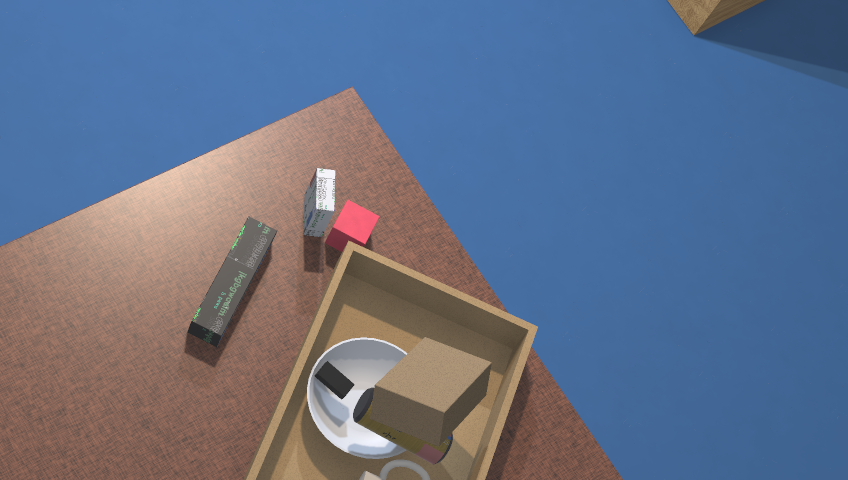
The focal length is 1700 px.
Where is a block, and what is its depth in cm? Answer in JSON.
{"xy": [334, 380], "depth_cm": 235.8}
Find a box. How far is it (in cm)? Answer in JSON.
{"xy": [232, 282], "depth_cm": 239.2}
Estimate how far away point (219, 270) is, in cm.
239.4
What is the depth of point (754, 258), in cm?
385.5
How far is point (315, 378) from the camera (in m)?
2.371
